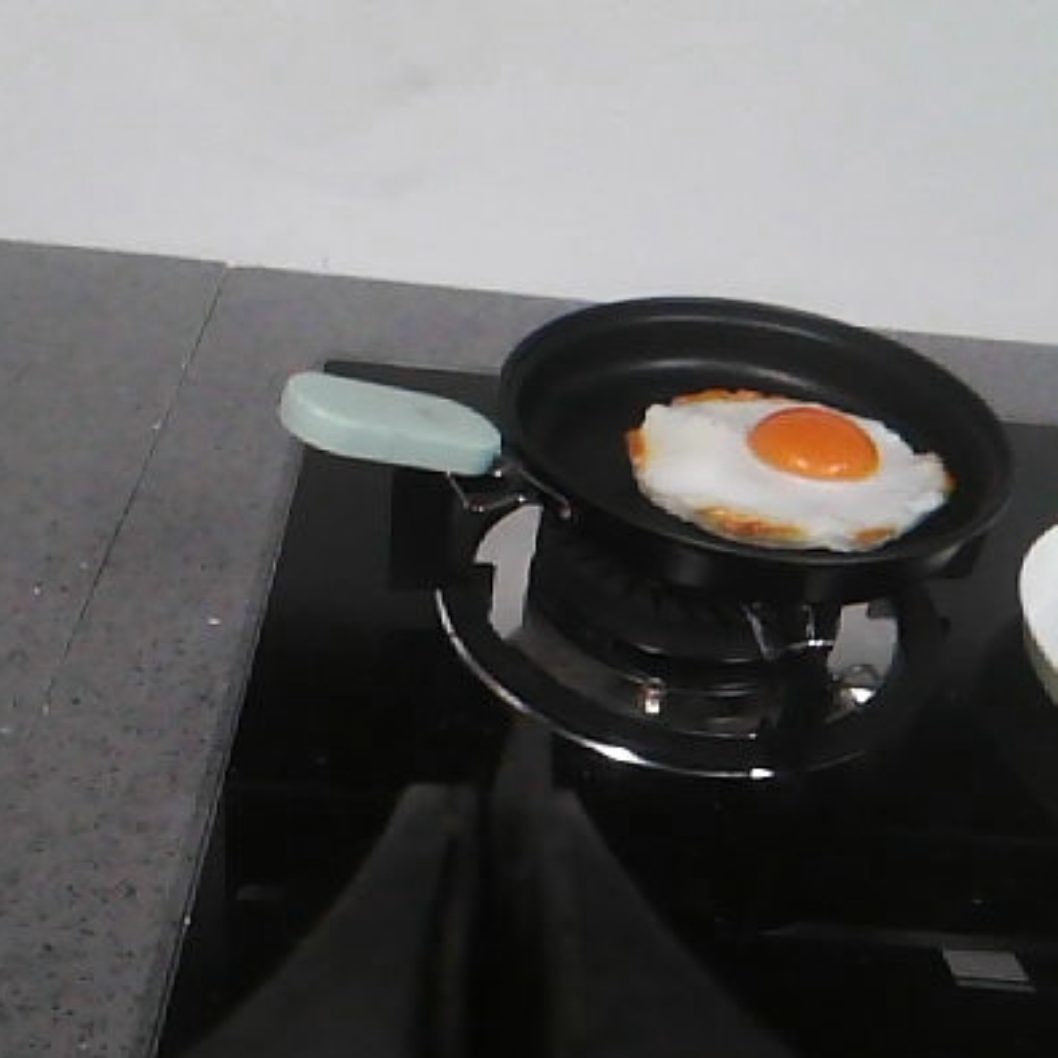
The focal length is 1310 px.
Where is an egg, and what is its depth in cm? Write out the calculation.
Pixel: (764, 470)
Endpoints: (628, 446), (945, 501)
Span in pixels = √((945 - 628)² + (501 - 446)²) = 322 px
Real span ≈ 10.2 cm
Depth = focal length × real span / span in pixels = 1310 × 10.2 / 322 = 41.5 cm
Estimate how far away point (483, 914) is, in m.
0.108
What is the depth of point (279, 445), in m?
0.549
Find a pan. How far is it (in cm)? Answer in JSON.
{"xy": [582, 376], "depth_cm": 46.3}
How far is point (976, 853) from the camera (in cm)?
39.6
